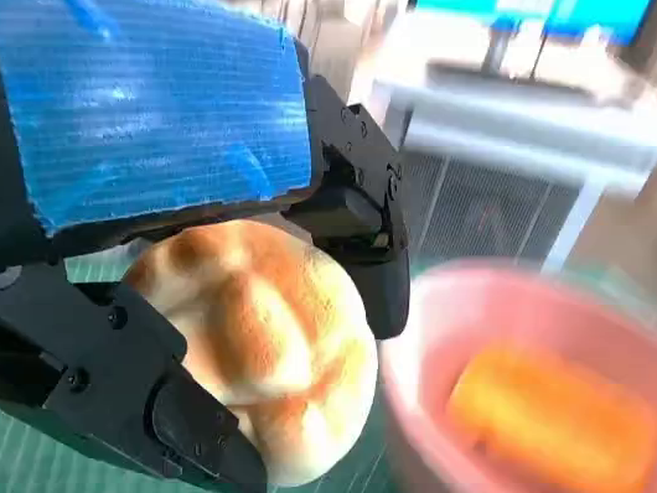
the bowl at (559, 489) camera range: 275 mm
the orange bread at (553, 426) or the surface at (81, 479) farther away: The orange bread at (553, 426)
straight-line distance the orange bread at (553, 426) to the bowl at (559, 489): 35 mm
